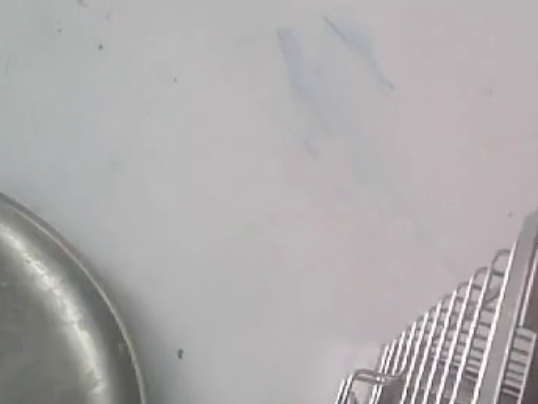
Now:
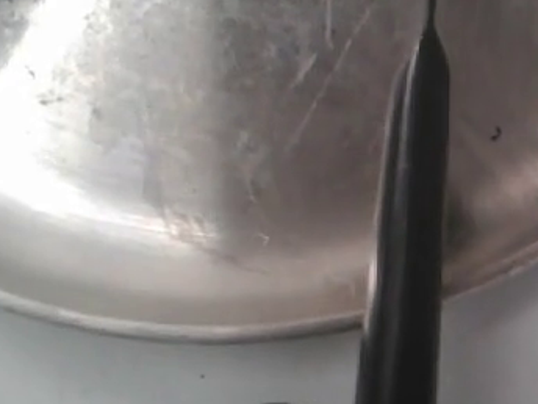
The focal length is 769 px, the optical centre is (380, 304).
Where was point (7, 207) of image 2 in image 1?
out of view
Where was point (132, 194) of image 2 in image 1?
out of view
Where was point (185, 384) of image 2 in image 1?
out of view
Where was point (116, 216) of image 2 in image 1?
out of view
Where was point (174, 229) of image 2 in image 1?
out of view
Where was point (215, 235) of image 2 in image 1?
out of view
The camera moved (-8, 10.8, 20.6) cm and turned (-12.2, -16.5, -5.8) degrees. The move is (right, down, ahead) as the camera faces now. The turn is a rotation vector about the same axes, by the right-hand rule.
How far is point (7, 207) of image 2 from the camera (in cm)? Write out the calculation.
Same point in image 1: out of view, so can't triangulate
Depth ≈ 16.9 cm
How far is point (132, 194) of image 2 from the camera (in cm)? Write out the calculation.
Same point in image 1: out of view, so can't triangulate
Depth ≈ 16.8 cm
